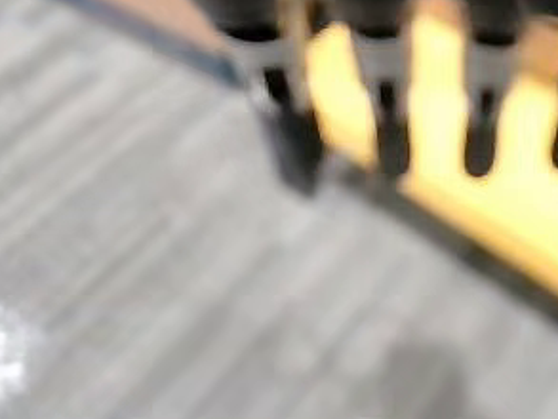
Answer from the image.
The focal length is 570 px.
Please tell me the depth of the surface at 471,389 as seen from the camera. About 53.5 centimetres
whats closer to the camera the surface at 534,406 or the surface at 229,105 The surface at 534,406
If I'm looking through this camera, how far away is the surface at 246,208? About 70.1 centimetres
